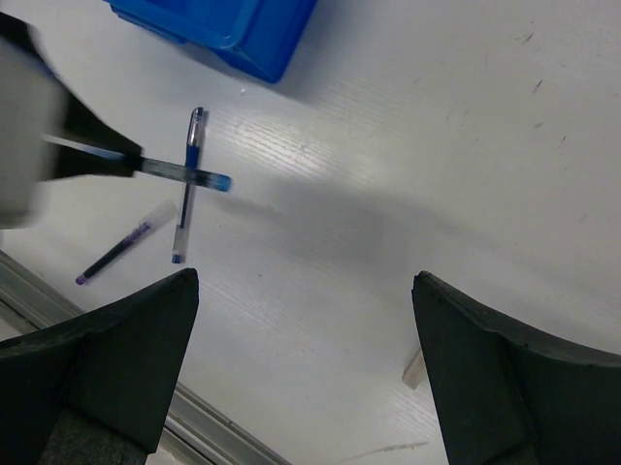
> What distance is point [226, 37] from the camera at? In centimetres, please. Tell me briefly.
Its depth is about 25.7 centimetres.
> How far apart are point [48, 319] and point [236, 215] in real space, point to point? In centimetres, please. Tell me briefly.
approx 25.8 centimetres
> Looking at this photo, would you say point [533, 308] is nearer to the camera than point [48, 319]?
yes
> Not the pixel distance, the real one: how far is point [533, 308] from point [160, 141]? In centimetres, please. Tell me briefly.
About 35.8 centimetres.
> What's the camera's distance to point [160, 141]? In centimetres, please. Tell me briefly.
About 37.3 centimetres from the camera.
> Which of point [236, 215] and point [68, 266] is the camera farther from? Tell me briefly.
Looks like point [68, 266].
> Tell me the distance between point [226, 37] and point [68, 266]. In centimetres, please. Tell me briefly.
The distance is about 31.1 centimetres.
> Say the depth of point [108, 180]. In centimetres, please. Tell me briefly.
About 39.2 centimetres.
